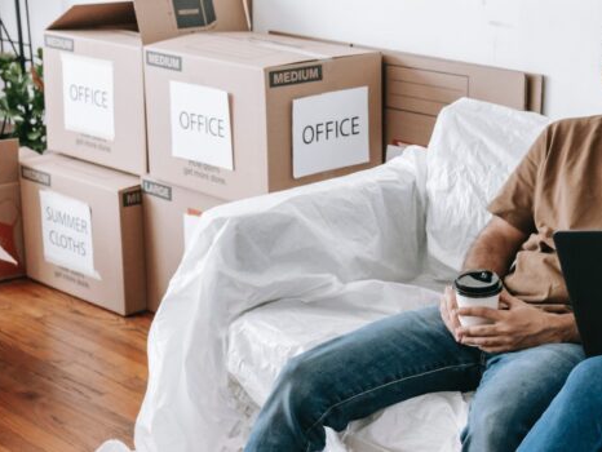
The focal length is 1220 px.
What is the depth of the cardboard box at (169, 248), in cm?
303.5
